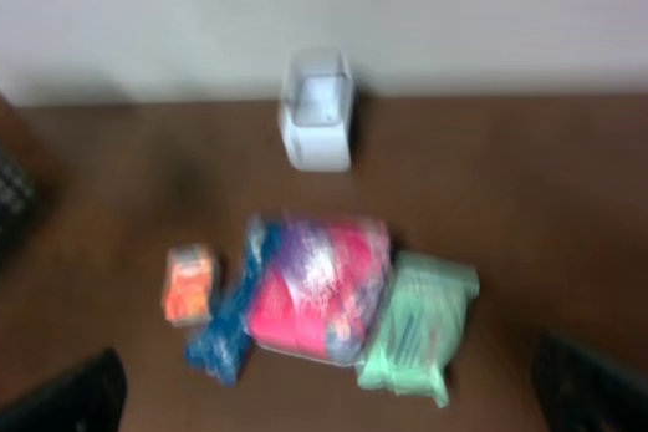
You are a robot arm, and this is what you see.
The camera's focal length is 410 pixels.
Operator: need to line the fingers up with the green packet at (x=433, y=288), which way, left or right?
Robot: right
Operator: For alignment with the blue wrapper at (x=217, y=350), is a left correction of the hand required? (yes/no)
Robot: yes
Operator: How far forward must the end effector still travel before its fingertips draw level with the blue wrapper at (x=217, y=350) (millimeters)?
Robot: 242 millimetres
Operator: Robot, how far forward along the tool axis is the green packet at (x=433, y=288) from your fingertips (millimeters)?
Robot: 254 millimetres
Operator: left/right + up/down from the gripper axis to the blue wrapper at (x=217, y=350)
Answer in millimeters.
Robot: left by 102 millimetres and down by 214 millimetres
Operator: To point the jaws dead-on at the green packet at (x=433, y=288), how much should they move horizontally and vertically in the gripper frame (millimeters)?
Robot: right by 109 millimetres and down by 146 millimetres
